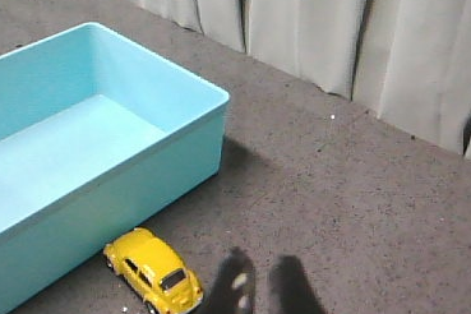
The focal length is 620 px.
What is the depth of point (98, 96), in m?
0.802
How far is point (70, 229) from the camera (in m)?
0.545
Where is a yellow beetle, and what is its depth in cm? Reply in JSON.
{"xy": [169, 287], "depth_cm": 53.4}
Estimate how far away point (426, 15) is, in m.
0.663
